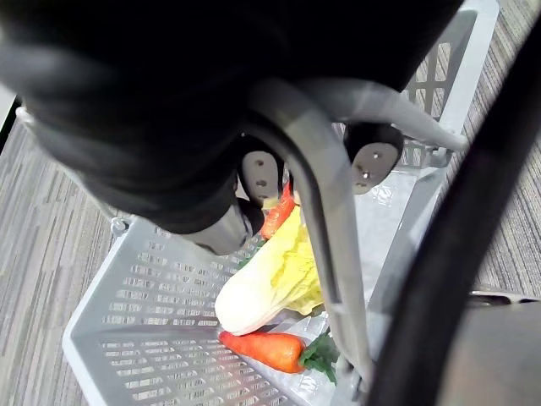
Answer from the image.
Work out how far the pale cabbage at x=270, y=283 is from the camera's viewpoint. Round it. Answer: roughly 32 centimeters
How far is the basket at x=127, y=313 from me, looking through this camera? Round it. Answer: roughly 29 centimeters
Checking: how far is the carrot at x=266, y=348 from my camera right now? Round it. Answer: roughly 33 centimeters
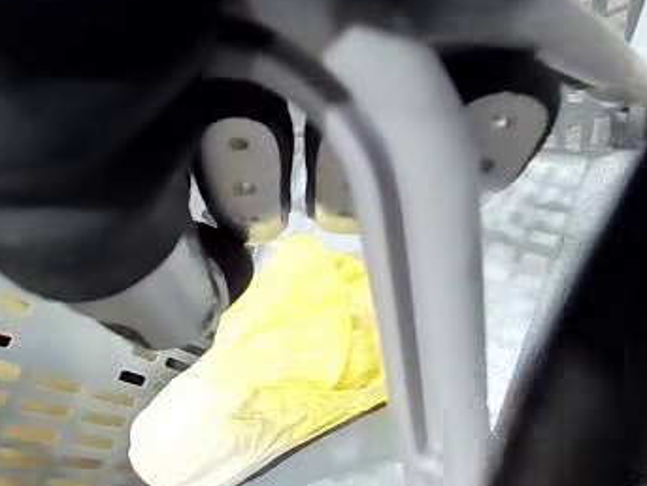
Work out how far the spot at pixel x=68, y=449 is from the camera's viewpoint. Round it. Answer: roughly 30 centimeters
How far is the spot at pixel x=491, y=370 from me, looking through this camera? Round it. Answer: roughly 31 centimeters
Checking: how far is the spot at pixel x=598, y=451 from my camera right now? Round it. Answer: roughly 13 centimeters
